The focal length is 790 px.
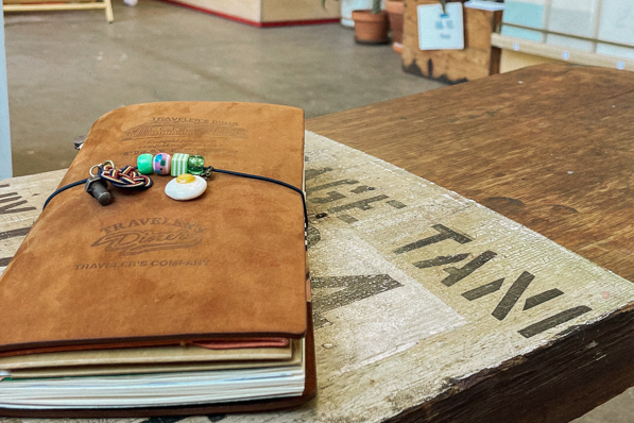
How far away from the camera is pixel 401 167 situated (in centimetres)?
80

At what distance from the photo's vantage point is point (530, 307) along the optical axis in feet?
1.76

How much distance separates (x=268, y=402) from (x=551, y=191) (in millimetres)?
411

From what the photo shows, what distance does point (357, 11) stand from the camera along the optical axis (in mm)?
4113

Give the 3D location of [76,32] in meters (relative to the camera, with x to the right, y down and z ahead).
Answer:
(-1.31, -0.98, 4.26)

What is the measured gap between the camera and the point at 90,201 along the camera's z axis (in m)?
0.55

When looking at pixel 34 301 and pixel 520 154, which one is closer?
pixel 34 301

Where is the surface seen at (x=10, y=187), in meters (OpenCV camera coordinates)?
(-0.29, -0.02, 0.74)

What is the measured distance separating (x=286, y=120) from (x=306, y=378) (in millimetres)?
326

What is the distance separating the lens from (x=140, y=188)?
21.8 inches

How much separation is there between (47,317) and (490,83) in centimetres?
83

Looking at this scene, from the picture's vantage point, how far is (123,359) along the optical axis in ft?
1.36

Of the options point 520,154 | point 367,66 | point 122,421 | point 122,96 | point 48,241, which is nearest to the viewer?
point 122,421

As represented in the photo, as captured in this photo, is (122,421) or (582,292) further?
(582,292)

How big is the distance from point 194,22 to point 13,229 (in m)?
4.22

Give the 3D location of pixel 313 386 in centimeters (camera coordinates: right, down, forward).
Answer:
(0, 9, 43)

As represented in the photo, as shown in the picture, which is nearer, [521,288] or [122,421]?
[122,421]

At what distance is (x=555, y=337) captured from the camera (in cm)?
50

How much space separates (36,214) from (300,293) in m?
0.33

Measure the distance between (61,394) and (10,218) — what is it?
0.29 metres

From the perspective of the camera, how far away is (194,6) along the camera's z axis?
17.2 feet

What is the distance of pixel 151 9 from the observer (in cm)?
524

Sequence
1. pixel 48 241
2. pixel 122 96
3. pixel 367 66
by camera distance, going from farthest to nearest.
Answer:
pixel 367 66 > pixel 122 96 > pixel 48 241
